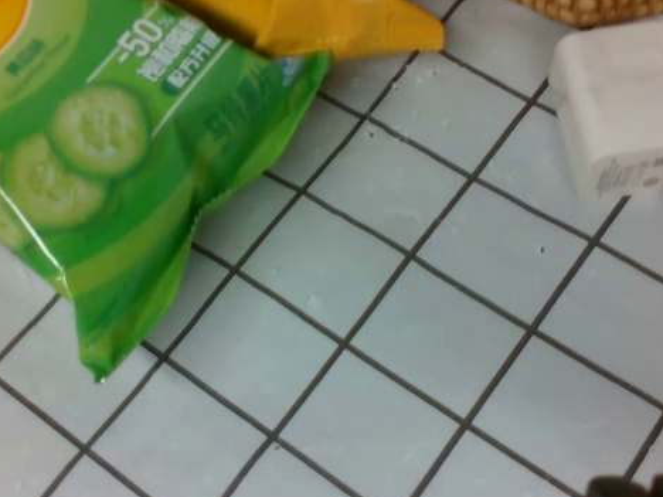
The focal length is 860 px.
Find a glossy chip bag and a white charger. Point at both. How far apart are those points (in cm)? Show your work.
Glossy chip bag: at (88, 121), depth ≈ 27.5 cm
White charger: at (642, 128), depth ≈ 28.5 cm
Offset in the image plane ≈ 18.0 cm
Depth offset = 28.5 - 27.5 = 1.0 cm
Distance = √(offset in the image plane² + depth offset²) = √(18.0² + 1.0²) = 18.0 cm
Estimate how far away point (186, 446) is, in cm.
28.4
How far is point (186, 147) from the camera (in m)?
0.278
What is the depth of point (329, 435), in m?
0.281
